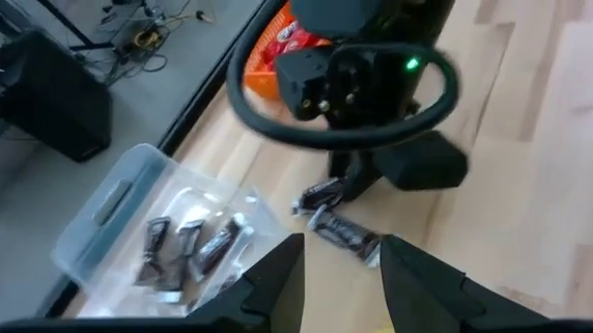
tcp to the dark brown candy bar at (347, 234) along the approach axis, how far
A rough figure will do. Approx. 17cm.
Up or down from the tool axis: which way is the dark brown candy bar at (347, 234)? Down.
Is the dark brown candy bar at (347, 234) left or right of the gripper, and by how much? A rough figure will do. Right 2cm.
